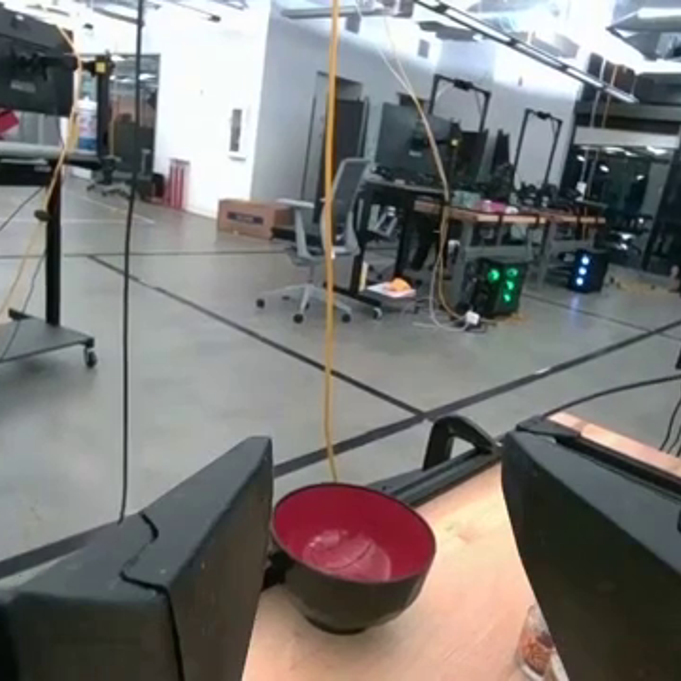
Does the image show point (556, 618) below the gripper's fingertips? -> Yes.
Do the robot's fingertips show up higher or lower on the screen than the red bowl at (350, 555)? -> The robot's fingertips are higher in the image.
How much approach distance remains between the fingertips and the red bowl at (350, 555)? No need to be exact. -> About 26 centimetres.
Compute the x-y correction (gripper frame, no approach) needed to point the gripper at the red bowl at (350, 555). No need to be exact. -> Right 1 centimetre and down 23 centimetres.
